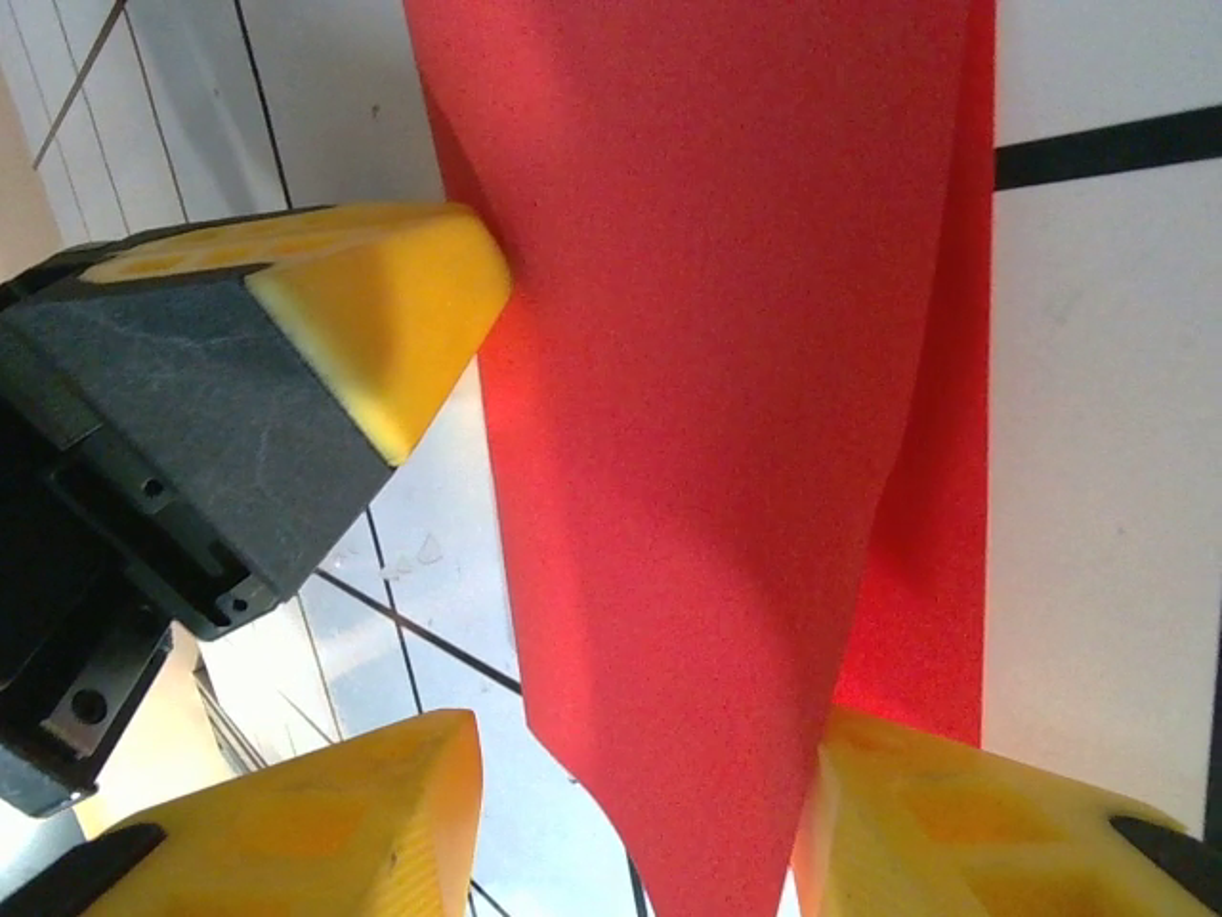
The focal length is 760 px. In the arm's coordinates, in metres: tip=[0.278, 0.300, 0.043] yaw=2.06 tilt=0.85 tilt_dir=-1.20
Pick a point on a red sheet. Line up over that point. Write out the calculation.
Red sheet: pixel (707, 182)
Going straight down, the gripper lands at: (765, 655)
Offset right in the image ≈ -0.012 m
Offset up in the image ≈ 0.064 m
Image right, in the arm's axes = (cos(yaw), sin(yaw)) = (cos(2.06), sin(2.06)) = (-0.470, 0.883)
Image up, in the arm's axes = (-sin(yaw), cos(yaw)) = (-0.883, -0.470)
Move = offset right * image right + offset up * image up = -0.012 * (-0.470, 0.883) + 0.064 * (-0.883, -0.470) = (-0.051, -0.041) m
New position = tip + move = (0.278, 0.300) + (-0.051, -0.041) = (0.227, 0.259) m
Length of the move = sqrt((-0.051)^2 + (-0.041)^2) = 0.065 m
Lined up before moving (within 0.02 m)? 0.065 >= 0.02, so no
